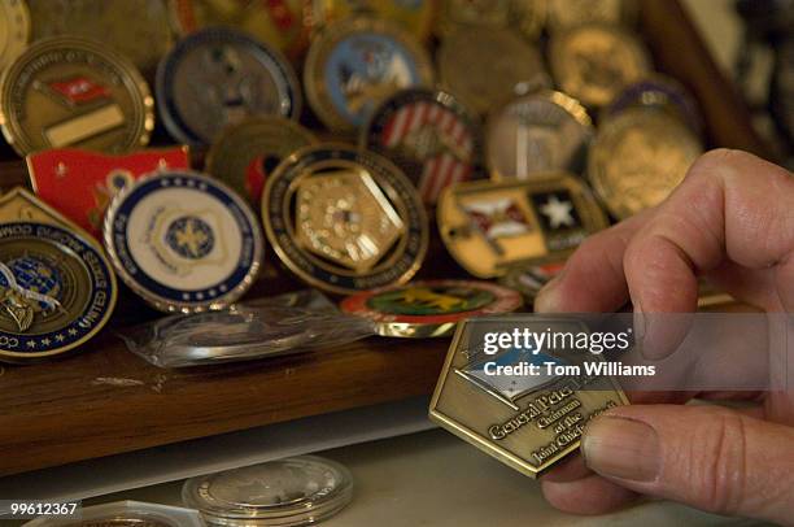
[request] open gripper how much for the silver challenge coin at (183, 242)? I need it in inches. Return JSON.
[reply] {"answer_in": 1.6}
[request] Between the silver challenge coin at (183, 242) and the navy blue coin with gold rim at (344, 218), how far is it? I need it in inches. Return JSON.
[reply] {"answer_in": 1.9}
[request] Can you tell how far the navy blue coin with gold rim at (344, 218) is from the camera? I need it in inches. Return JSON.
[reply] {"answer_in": 15.5}
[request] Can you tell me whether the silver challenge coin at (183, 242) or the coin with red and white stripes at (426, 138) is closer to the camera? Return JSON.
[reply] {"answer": "silver challenge coin"}
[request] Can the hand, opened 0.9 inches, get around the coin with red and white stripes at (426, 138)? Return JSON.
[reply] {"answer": false}
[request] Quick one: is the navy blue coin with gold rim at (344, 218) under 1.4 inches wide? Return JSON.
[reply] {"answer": false}
